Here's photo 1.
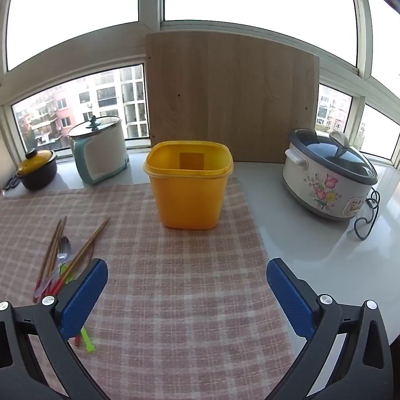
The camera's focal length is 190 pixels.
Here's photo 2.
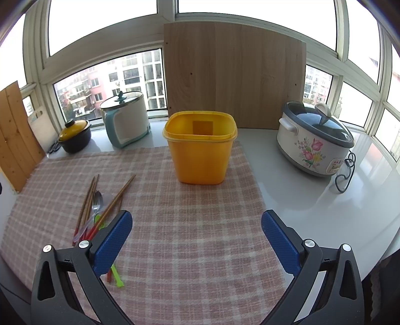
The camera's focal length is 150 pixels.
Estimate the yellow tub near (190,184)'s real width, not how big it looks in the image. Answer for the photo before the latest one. Looks like 122 mm.
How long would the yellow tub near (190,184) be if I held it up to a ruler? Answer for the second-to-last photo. About 174 mm.
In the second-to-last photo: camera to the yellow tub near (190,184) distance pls That's 289 mm.
